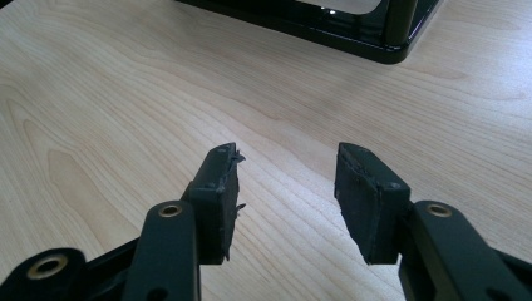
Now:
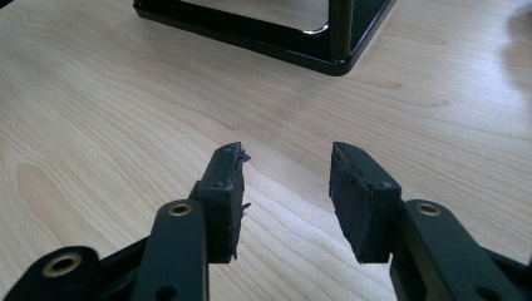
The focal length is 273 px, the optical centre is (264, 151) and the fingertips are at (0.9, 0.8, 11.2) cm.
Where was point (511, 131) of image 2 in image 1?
out of view
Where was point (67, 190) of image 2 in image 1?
[98, 178]
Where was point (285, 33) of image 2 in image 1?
[331, 15]
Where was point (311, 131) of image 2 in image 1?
[363, 123]
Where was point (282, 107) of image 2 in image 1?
[330, 97]
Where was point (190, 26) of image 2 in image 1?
[223, 9]
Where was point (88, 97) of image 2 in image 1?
[118, 82]
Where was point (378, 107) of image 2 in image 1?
[439, 99]
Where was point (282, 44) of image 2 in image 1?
[328, 28]
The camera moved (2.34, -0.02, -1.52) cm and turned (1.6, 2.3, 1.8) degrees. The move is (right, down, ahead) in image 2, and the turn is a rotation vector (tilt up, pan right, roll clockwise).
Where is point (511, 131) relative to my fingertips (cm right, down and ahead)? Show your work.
Same point in image 1: out of view, so can't triangulate
Depth by eye ≈ 16.9 cm
Right of the camera = (x − centre x) × depth / focal length = (511 − 264) × 16.9 / 273 = 15.3 cm
Down from the camera = (y − centre y) × depth / focal length = (131 − 151) × 16.9 / 273 = -1.2 cm
Offset = (right, down, depth) − fingertips = (15.3, -1.2, 16.9) − (0.9, 0.8, 11.2) = (14.4, -2.0, 5.7) cm
Between the fingers? no
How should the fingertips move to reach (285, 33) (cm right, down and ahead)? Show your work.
Same point in image 1: (331, 15)
Lens distortion: small
Corrected for the turn = (331, 15) rotated by (-1.6, -2.3, -1.8) degrees = (315, 24)
Disparity in x = 315 − 285 = 30 px
Pixels from centre = 315 − 264 = 51 px
Depth = (focal length × move right − pixels from centre × move ahead) / disparity = (273 × 2.34 − 51 × (-1.52)) / 30 = (638.82 − (-77.52)) / 30 = 716.34 / 30 = 23.9 cm
Right of the camera = (x − centre x) × depth / focal length = (285 − 264) × 23.9 / 273 = 1.8 cm
Down from the camera = (y − centre y) × depth / focal length = (33 − 151) × 23.9 / 273 = -10.3 cm
Offset = (right, down, depth) − fingertips = (1.8, -10.3, 23.9) − (0.9, 0.8, 11.2) = (0.9, -11.1, 12.7) cm
Between the fingers? no
